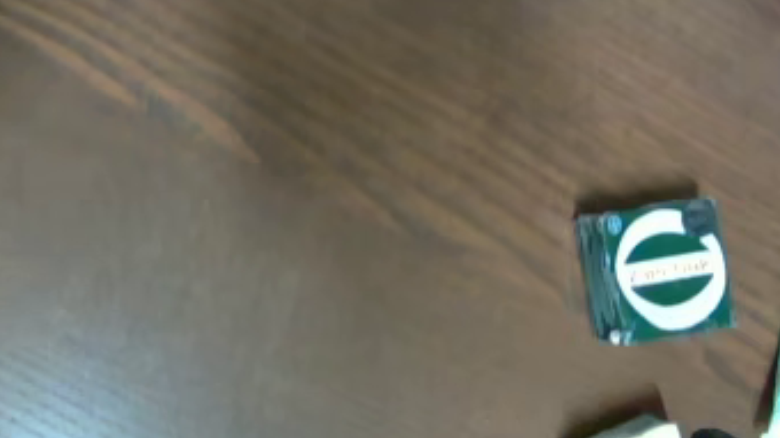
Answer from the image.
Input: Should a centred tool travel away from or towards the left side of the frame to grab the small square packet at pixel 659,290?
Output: Away from
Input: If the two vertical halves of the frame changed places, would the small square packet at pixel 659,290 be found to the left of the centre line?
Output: Yes
